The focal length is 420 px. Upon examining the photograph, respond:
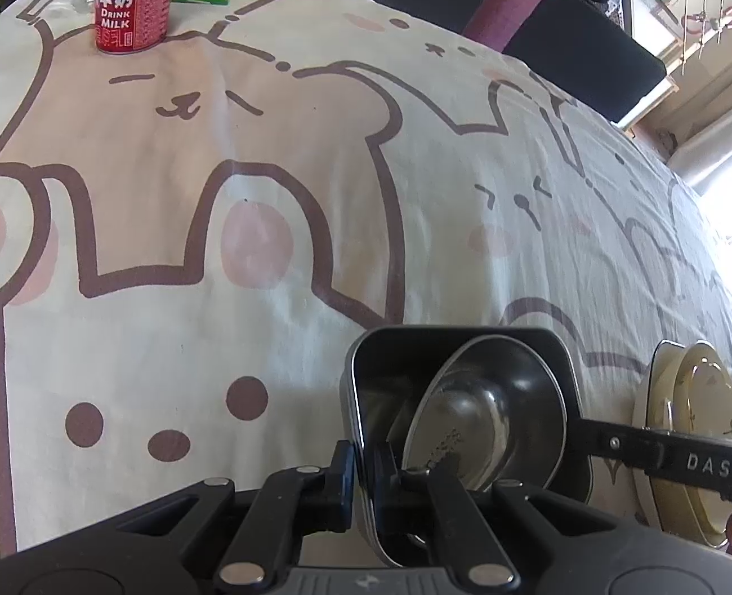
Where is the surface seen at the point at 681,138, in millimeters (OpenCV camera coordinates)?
(2259, -1255, 2268)

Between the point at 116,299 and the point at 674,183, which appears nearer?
the point at 116,299

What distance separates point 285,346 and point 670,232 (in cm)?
56.0

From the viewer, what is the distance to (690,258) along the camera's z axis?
48.2cm

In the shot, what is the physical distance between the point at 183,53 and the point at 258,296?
0.231 meters

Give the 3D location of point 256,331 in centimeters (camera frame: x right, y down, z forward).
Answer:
(-5.6, 1.7, 21.0)

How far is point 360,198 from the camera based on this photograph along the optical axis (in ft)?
0.902

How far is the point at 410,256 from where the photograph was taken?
0.880 ft

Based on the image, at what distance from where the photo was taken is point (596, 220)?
39.1 cm

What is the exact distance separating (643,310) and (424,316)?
27.2cm

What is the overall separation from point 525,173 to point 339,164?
190 millimetres

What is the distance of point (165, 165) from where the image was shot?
0.760 feet

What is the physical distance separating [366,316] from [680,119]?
3349mm

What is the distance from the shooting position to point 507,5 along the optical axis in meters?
1.371

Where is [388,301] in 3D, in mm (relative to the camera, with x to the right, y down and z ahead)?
(13, 2, 247)

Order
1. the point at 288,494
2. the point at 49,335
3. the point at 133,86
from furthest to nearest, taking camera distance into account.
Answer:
1. the point at 133,86
2. the point at 49,335
3. the point at 288,494

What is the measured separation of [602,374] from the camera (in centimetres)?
29.8

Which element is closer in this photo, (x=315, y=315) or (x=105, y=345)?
(x=105, y=345)

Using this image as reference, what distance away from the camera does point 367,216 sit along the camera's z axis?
0.270 meters

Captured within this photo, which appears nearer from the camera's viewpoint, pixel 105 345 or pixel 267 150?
pixel 105 345

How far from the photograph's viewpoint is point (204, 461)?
173 mm

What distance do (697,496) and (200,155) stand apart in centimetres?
40.5

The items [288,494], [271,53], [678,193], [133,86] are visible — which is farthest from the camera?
[678,193]
